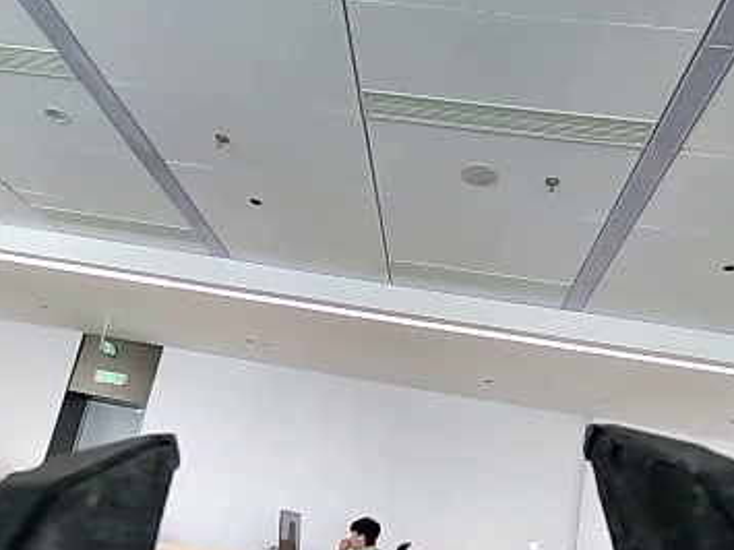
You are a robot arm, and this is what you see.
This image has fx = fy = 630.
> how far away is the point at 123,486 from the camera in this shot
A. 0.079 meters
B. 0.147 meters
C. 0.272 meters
A
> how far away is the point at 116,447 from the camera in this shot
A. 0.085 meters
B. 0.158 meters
A
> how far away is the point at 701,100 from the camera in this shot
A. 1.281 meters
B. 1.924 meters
B
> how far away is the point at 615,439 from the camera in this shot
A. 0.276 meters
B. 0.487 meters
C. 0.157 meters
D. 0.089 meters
D
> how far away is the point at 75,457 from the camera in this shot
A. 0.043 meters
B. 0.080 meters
B
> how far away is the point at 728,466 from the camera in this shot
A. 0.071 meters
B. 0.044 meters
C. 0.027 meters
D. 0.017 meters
A
